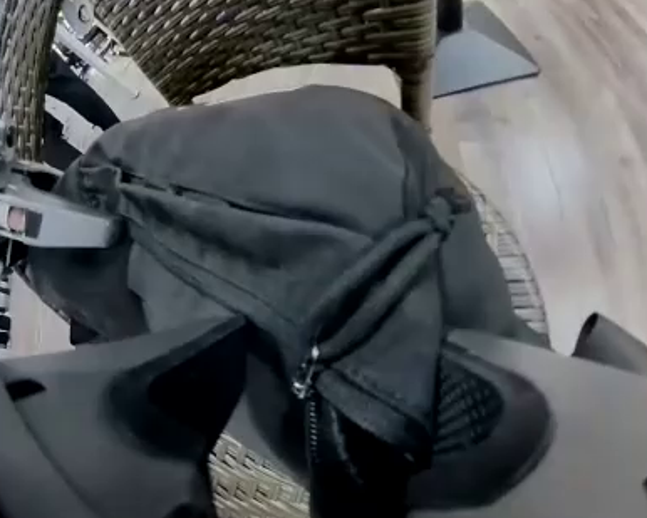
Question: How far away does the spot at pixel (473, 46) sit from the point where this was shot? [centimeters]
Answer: 50.2

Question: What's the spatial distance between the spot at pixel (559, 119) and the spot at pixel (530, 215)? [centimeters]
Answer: 28.1

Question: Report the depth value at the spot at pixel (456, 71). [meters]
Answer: 0.518

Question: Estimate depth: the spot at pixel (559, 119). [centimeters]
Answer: 41.9

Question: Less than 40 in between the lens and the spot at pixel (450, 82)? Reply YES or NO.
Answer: YES

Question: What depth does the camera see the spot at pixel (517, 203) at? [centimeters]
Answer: 45.7

